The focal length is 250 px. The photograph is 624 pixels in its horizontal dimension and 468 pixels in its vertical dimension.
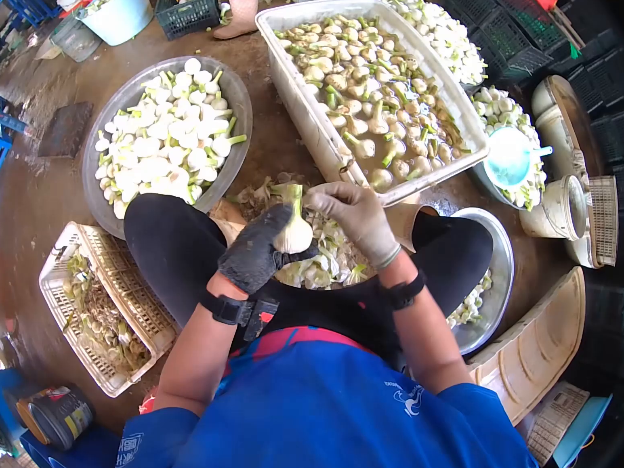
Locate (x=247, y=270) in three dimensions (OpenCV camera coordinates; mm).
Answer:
(-80, 45, 298)

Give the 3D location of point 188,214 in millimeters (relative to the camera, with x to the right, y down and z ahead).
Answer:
(-244, -41, 447)

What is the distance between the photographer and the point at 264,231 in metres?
0.295

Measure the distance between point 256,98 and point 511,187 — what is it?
1132 millimetres

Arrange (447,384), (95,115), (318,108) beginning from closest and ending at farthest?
1. (447,384)
2. (318,108)
3. (95,115)

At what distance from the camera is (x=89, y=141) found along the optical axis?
1.969 ft

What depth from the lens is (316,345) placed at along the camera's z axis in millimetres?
319

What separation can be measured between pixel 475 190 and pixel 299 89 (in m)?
0.938

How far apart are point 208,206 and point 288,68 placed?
42.6 centimetres

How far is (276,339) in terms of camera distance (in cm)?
34.3

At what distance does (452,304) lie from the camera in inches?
17.66

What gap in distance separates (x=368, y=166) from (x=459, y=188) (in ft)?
2.019

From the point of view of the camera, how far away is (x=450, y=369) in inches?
10.69

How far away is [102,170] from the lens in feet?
2.026

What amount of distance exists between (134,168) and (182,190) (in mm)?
232

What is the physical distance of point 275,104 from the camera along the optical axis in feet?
2.910

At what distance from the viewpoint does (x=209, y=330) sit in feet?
0.928

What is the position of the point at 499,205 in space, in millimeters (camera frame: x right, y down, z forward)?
(975, -154, 1006)

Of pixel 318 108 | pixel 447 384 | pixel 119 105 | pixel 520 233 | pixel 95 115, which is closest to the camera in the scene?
pixel 447 384

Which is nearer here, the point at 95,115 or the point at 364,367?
the point at 364,367

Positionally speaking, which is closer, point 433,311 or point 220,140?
point 433,311

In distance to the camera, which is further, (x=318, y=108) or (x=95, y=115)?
(x=95, y=115)

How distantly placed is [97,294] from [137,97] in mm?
729
